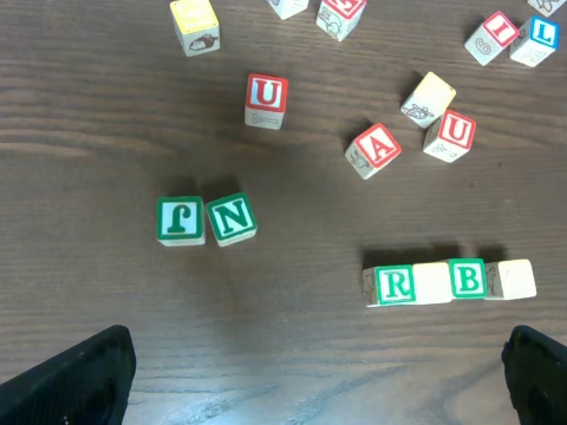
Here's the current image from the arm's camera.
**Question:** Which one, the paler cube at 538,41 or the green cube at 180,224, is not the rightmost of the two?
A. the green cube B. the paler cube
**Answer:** A. the green cube

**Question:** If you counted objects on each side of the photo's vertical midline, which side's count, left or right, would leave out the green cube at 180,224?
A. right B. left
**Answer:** A. right

